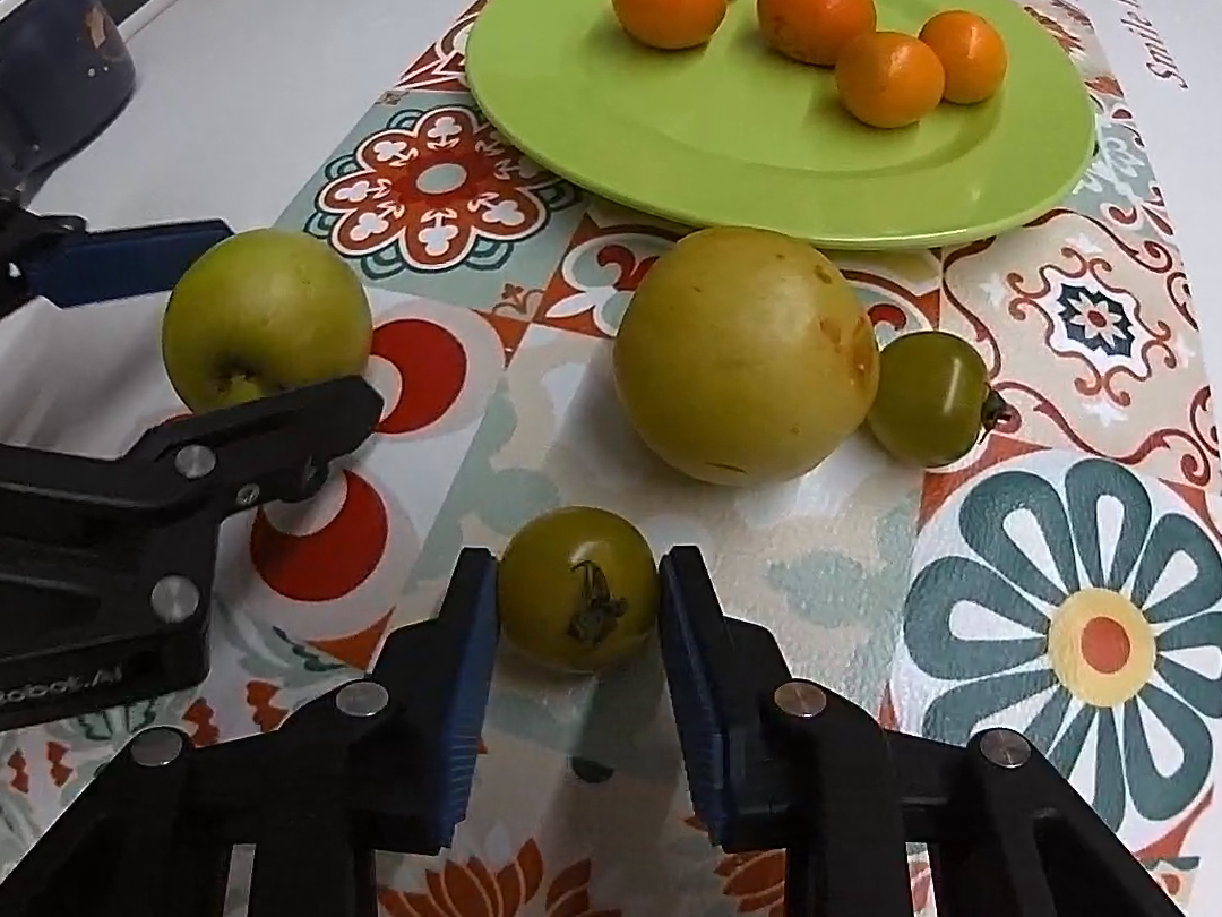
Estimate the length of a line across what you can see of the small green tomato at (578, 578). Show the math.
Actual span: about 2.9 cm
Edges: (578, 506), (578, 673)
Span in pixels = 673 - 506 = 167 px
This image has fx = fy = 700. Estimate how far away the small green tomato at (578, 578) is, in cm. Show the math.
Depth = focal length * actual span / span in pixels = 700 * 2.9 / 167 = 12.2 cm
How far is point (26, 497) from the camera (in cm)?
8.1
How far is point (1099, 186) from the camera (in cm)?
18.1
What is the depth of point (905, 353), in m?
0.129
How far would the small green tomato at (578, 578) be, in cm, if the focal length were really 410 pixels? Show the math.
Depth = focal length * actual span / span in pixels = 410 * 2.9 / 167 = 7.1 cm
